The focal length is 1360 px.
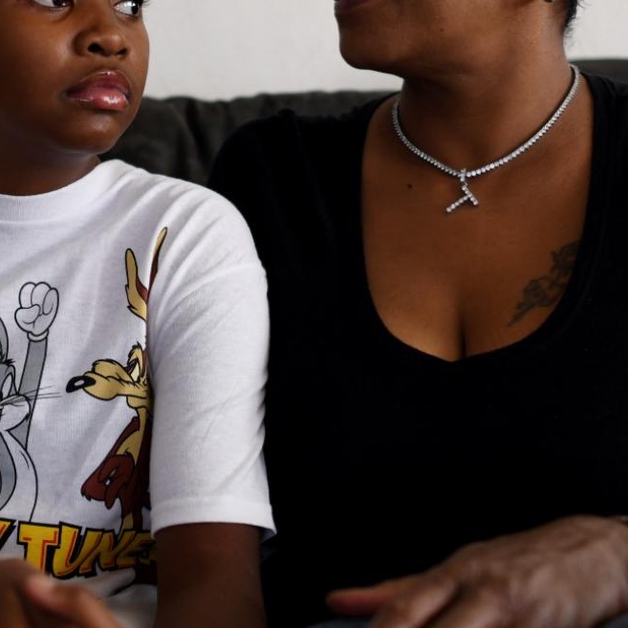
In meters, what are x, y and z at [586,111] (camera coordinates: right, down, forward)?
(0.25, -0.19, 1.26)

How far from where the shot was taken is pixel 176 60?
178 centimetres

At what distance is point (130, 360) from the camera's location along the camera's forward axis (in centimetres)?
111

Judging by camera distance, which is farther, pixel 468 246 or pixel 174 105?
pixel 174 105

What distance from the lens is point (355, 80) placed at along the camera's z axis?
1798mm

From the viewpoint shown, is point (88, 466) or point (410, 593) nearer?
point (410, 593)

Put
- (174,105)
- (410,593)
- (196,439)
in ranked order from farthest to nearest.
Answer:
(174,105) → (196,439) → (410,593)

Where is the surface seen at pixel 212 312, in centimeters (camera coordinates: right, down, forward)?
(-8, 0, 110)

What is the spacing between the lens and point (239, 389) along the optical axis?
42.4 inches

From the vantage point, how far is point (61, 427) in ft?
3.59

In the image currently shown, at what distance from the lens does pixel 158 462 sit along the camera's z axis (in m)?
1.06

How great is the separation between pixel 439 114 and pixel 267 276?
0.22 m

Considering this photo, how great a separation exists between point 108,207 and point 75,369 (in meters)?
0.16

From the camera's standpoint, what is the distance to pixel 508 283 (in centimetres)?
114

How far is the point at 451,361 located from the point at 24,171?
0.40 meters

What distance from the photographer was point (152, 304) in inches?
44.3

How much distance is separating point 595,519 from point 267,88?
3.38 feet

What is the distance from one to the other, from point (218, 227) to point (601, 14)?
0.86 metres

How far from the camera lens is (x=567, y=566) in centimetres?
85

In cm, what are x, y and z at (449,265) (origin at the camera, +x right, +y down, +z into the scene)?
(12, -4, 117)

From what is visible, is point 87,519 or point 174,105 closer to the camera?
point 87,519

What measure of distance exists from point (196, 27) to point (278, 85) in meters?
0.13

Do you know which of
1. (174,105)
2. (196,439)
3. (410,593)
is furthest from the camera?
(174,105)
